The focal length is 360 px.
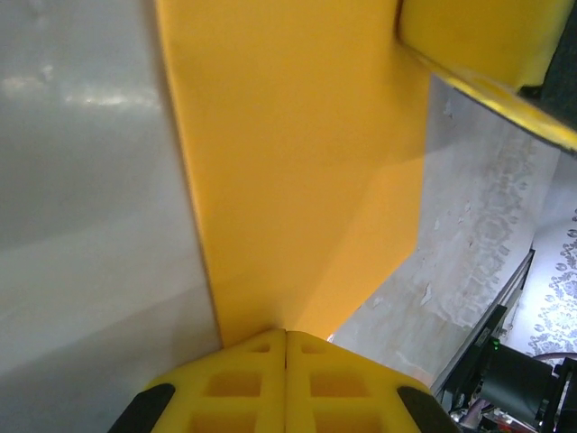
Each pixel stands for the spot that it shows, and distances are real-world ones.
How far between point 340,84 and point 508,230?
33.0 cm

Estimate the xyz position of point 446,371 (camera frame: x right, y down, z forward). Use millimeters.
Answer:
(138, 128, 296)

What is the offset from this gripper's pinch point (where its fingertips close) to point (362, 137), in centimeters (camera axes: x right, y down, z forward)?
(2.2, -5.7, 0.5)

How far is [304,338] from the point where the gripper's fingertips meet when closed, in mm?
12

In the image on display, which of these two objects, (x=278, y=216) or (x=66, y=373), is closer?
(x=66, y=373)

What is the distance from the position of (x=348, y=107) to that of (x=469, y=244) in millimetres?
180

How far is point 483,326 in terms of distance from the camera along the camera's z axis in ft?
1.29

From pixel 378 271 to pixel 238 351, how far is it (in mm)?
71

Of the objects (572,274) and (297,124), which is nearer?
(297,124)

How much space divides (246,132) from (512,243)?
40.5 centimetres

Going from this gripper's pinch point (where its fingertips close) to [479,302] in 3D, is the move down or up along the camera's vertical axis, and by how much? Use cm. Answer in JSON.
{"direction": "down", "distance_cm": 4.1}

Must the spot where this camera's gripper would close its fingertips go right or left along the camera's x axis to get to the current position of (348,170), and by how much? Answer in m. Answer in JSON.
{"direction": "right", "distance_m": 0.017}

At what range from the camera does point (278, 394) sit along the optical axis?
62 mm

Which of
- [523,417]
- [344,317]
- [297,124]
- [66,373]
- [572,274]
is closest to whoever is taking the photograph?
[66,373]

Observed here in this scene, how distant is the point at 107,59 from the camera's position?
0.05 m

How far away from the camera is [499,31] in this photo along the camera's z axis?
7.5cm

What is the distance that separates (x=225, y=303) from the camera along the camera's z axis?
0.08 m

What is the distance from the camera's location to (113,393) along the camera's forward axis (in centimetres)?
6.2

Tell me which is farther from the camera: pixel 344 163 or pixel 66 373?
pixel 344 163

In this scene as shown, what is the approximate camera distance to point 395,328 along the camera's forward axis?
0.539ft

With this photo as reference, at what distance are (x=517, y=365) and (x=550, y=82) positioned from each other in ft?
1.22

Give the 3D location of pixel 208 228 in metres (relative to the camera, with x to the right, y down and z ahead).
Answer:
(-0.014, 0.002, 0.067)

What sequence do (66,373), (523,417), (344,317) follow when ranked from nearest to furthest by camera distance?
1. (66,373)
2. (344,317)
3. (523,417)

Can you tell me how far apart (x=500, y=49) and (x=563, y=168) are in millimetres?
607

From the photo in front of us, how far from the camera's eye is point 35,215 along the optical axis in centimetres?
4.6

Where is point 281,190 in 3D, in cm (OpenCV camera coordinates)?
(0.0, -0.6, 8.0)

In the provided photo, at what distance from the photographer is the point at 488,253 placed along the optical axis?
0.29 metres
